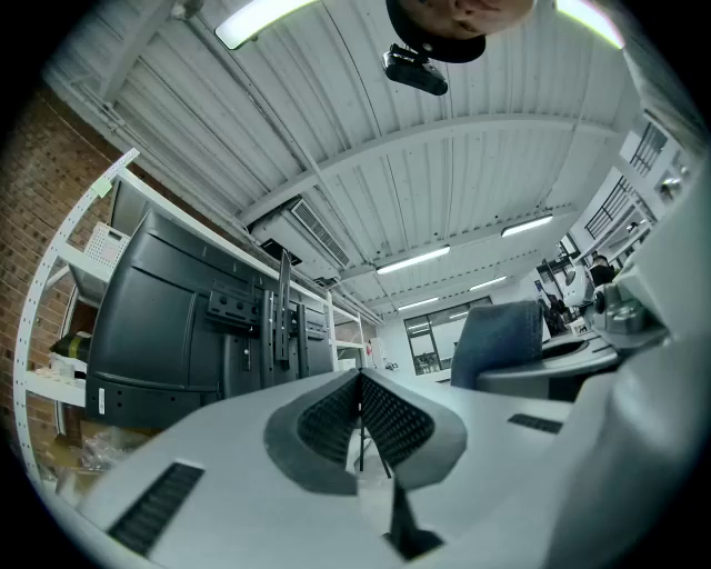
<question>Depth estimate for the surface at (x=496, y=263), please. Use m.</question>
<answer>Roughly 3.741 m from the viewpoint.</answer>
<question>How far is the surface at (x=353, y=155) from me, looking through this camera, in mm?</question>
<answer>Looks like 1230 mm.</answer>
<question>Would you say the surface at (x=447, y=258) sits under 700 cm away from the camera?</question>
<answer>yes</answer>
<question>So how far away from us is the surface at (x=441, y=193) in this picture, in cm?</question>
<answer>Approximately 186.3 cm.</answer>
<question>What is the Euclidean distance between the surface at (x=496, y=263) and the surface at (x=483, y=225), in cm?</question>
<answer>211.2 cm</answer>
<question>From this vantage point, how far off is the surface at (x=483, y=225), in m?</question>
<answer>Close to 2.406 m.</answer>
